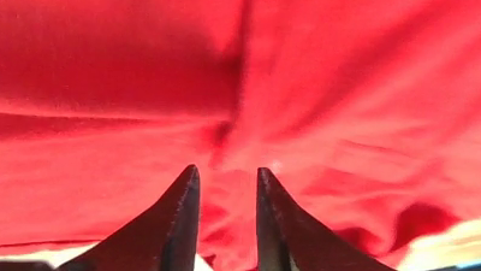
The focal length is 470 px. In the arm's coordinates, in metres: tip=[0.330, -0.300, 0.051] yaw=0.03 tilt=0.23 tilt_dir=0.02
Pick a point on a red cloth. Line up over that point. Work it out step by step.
Red cloth: pixel (87, 7)
Spot straight below the gripper: (210, 113)
Offset right in the image ≈ -0.033 m
Offset up in the image ≈ 0.046 m
Image right, in the arm's axes = (cos(yaw), sin(yaw)) = (cos(0.03), sin(0.03)) = (1.000, 0.030)
Image up, in the arm's axes = (-sin(yaw), cos(yaw)) = (-0.030, 1.000)
Move = offset right × image right + offset up × image up = -0.033 × (1.000, 0.030) + 0.046 × (-0.030, 1.000) = (-0.034, 0.045) m
Target = tip + move = (0.330, -0.300) + (-0.034, 0.045) = (0.296, -0.255) m
Distance to move = √((-0.034)² + 0.045²) = 0.056 m
Lined up before the move (within 0.02 m)? 0.056 ≥ 0.02, so no
